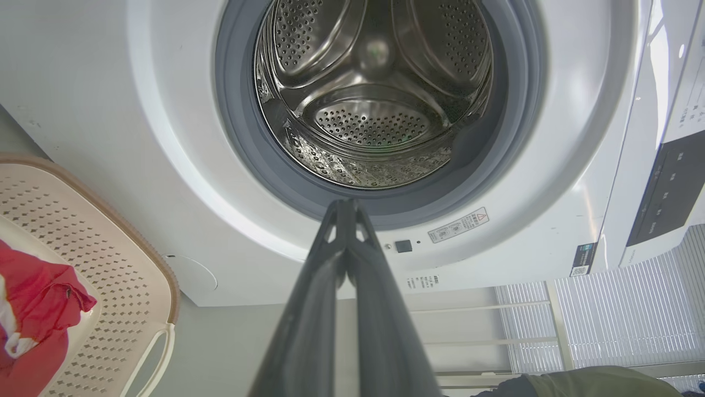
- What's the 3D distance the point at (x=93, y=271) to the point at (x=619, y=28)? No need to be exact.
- Approx. 68 cm
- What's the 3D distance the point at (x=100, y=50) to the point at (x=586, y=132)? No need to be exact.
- Approx. 52 cm
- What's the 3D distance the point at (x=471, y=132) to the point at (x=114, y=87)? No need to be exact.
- Approx. 43 cm
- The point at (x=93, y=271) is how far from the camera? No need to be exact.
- Approx. 39 cm
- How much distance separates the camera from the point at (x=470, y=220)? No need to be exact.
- Approx. 37 cm
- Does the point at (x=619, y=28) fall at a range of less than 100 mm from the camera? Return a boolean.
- False
